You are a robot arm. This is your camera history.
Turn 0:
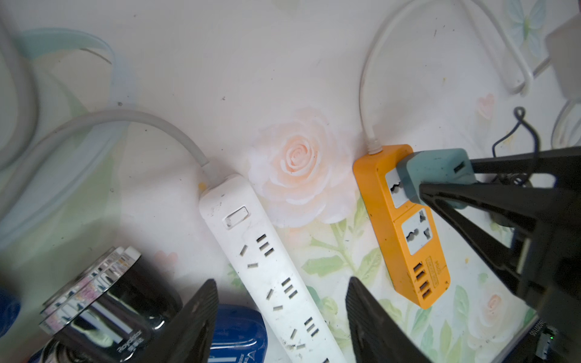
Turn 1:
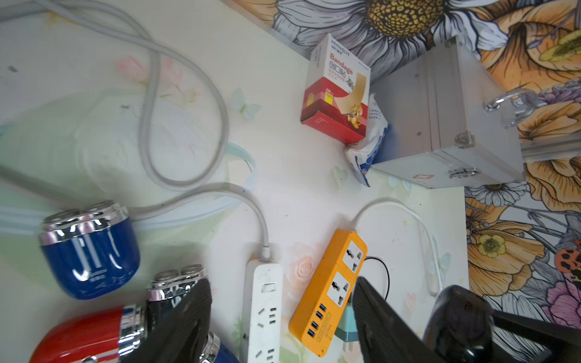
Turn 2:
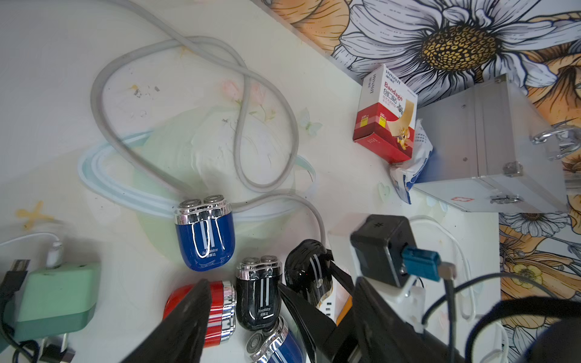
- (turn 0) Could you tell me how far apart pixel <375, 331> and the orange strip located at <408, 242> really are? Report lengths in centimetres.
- It comes to 16.5 cm.
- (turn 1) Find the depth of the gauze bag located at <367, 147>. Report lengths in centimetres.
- It's about 33.3 cm away.
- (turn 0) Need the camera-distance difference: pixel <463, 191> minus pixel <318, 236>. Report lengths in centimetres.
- I'd say -5.2 cm.
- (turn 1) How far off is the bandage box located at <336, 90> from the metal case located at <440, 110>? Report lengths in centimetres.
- About 15.1 cm.
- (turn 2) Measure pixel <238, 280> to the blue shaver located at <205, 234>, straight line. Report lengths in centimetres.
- The distance is about 6.6 cm.
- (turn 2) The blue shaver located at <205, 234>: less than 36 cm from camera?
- yes
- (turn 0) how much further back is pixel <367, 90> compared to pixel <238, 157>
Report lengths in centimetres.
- Close to 4.0 cm.
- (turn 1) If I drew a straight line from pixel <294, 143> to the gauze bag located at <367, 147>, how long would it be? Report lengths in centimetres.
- Best guess: 12.1 cm.
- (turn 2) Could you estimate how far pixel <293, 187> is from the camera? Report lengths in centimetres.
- Roughly 30.1 cm.
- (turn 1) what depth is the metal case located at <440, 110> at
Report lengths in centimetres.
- About 29.3 cm from the camera.
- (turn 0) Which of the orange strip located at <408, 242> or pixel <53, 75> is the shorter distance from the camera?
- Pixel <53, 75> is in front.
